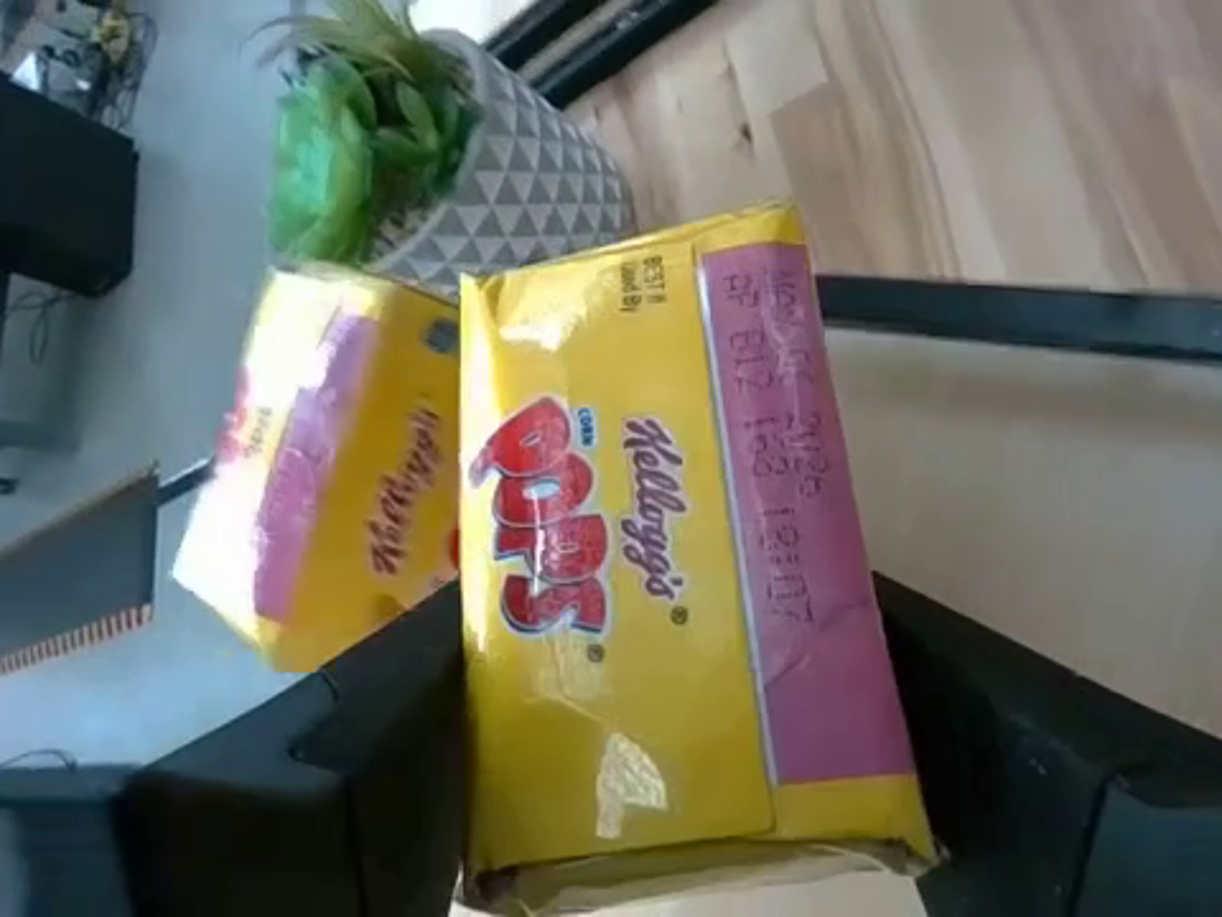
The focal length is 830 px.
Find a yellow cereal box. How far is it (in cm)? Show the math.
Pixel: (314, 551)
Opposite edges: (281, 669), (404, 289)
Span in pixels = √((404 - 281)² + (669 - 289)²) = 399 px
Actual span ≈ 6.8 cm
Depth = focal length × actual span / span in pixels = 830 × 6.8 / 399 = 14.1 cm
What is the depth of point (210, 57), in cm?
278.2
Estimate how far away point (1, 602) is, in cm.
302.8
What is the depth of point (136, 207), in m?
2.899
